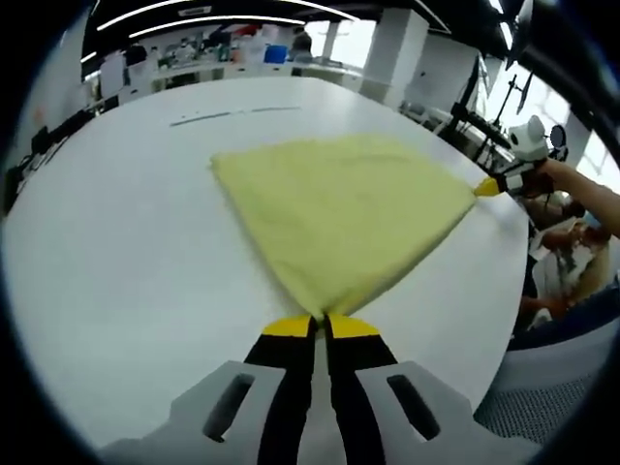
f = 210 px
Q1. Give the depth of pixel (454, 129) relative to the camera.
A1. Roughly 65.2 cm from the viewpoint.

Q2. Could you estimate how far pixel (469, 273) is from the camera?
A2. About 17.8 cm from the camera.

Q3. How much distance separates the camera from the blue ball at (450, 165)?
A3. No blue ball in view, so I can't say.

